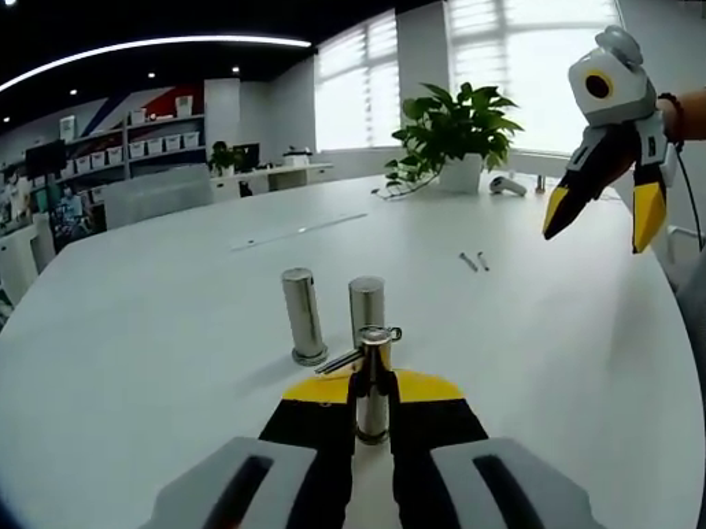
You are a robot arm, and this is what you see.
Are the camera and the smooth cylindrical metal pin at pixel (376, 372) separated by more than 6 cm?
yep
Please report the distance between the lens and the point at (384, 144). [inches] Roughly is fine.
128 in
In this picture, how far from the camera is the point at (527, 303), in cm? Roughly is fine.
24 cm
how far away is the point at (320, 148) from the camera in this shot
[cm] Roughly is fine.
424 cm
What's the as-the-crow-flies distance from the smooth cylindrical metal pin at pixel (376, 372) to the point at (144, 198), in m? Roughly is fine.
1.06 m
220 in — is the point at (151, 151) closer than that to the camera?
yep
